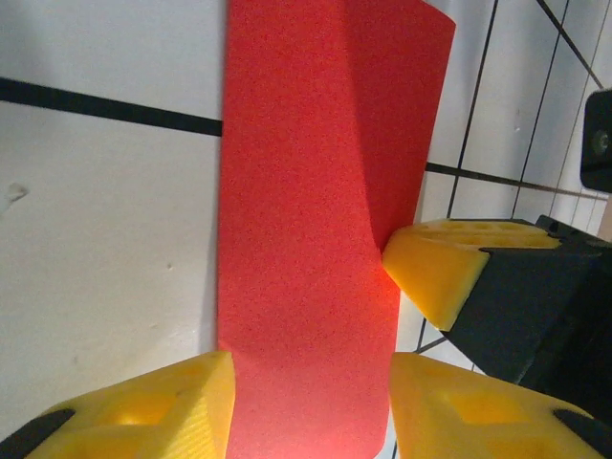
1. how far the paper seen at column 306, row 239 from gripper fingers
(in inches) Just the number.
1.8
